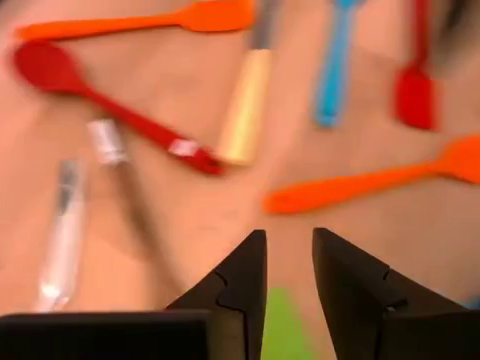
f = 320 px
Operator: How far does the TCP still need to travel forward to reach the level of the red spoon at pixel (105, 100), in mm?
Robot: About 161 mm, forward only.
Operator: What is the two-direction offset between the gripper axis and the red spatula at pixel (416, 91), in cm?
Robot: You'd move 12.5 cm right and 3.5 cm up.
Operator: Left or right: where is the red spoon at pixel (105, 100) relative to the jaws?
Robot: Confirmed: left.
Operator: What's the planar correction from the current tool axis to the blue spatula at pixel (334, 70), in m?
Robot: Shift 0.056 m right and 0.052 m up.
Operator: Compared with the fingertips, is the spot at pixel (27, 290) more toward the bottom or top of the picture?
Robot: The spot at pixel (27, 290) is nearer the bottom of the picture than the fingertips.
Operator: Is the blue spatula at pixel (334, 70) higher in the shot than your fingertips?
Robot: Yes.
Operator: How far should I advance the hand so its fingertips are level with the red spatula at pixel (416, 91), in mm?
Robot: The red spatula at pixel (416, 91): 188 mm.
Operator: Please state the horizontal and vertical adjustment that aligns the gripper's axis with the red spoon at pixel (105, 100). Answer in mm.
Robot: The gripper should go 129 mm left and 30 mm up.
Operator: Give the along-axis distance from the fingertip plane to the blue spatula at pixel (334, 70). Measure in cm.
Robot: About 19.9 cm.
